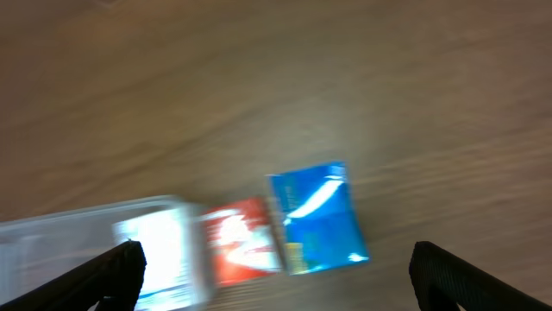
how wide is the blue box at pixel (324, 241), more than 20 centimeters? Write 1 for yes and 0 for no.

0

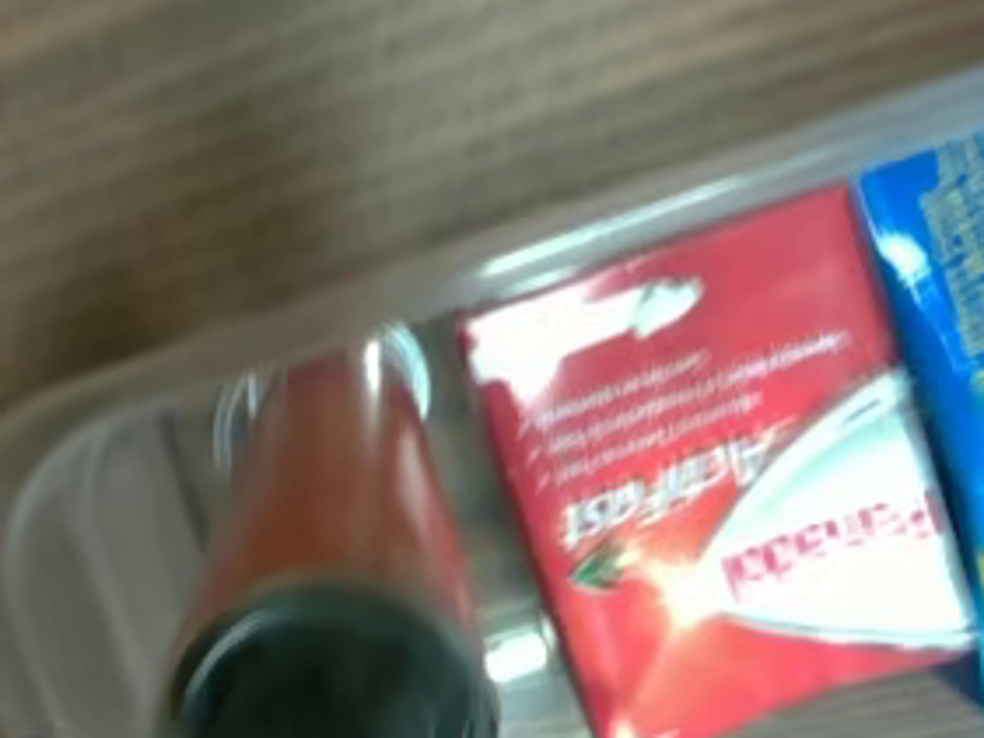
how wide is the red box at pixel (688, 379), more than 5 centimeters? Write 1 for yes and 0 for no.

1

